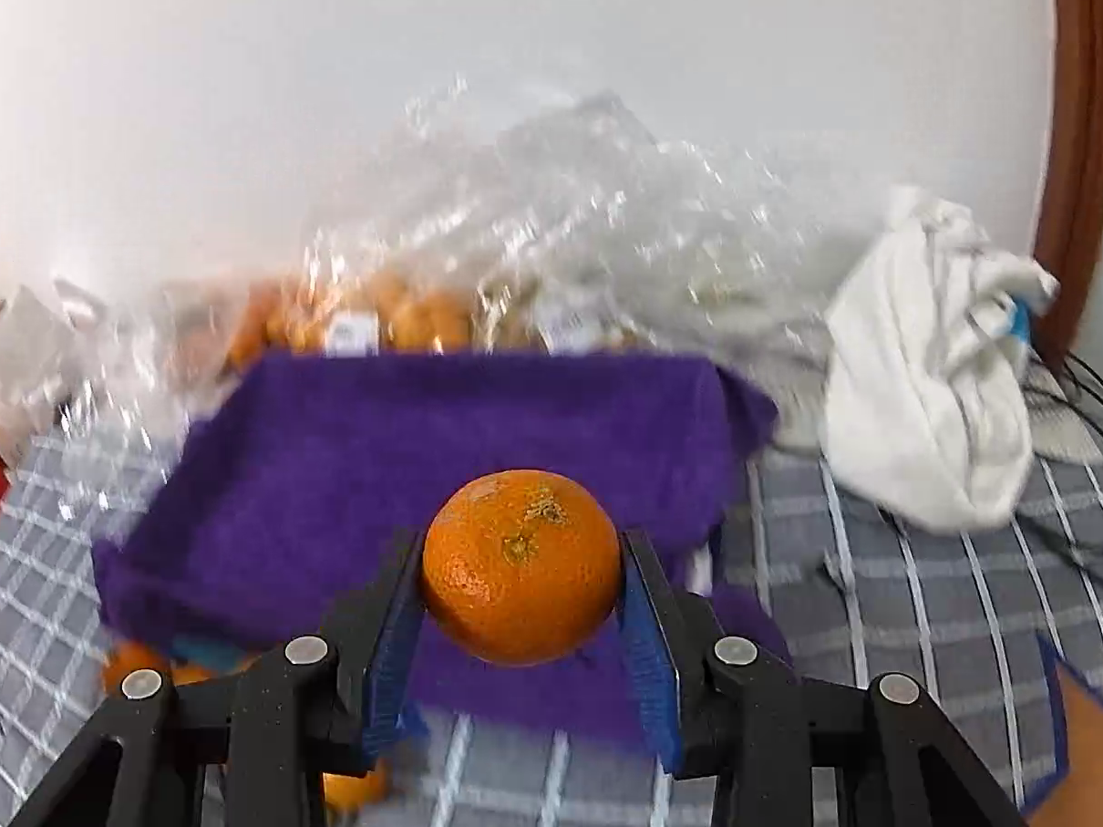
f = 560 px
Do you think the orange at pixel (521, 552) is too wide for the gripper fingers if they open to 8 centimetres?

no

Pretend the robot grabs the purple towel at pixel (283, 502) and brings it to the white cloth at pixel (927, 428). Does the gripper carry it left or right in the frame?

right

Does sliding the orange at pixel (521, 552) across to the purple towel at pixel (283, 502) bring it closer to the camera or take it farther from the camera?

farther

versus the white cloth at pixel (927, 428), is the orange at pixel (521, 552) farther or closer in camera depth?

closer

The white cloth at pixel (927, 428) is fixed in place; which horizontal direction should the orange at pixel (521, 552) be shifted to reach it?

right

